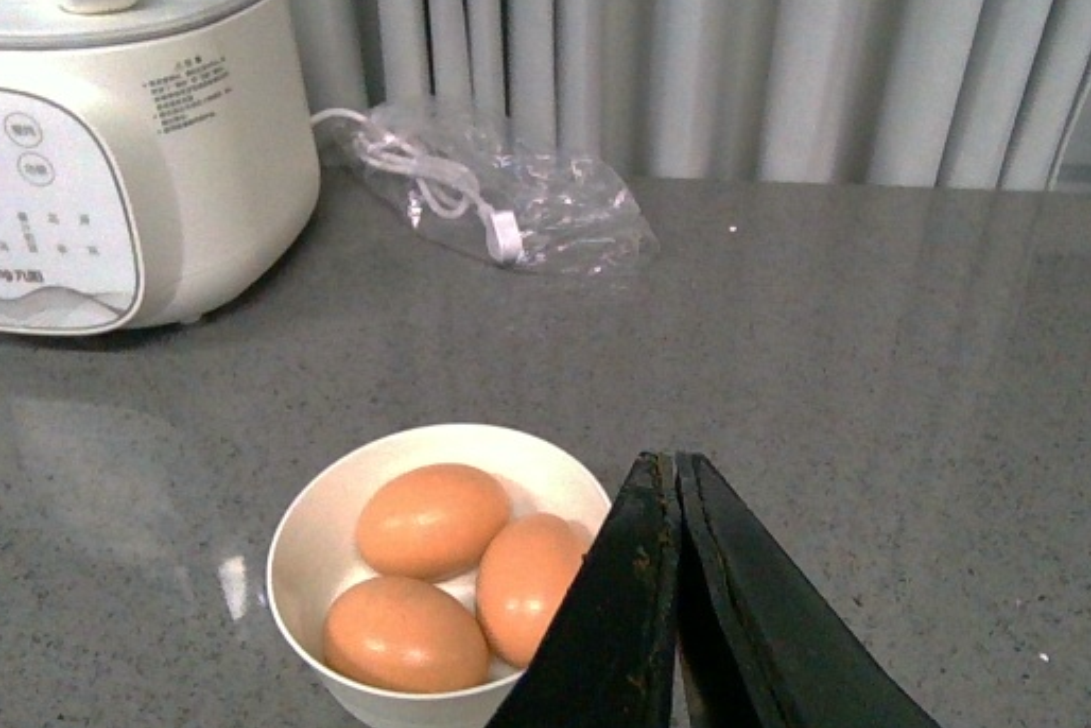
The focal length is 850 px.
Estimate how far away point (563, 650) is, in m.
0.068
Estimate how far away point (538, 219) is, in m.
0.543
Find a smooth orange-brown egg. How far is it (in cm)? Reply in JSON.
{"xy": [395, 633], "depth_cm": 26.1}
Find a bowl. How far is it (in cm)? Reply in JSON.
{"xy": [315, 563], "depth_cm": 30.1}
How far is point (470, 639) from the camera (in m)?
0.267
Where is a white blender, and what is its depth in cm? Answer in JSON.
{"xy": [111, 156], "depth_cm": 37.9}
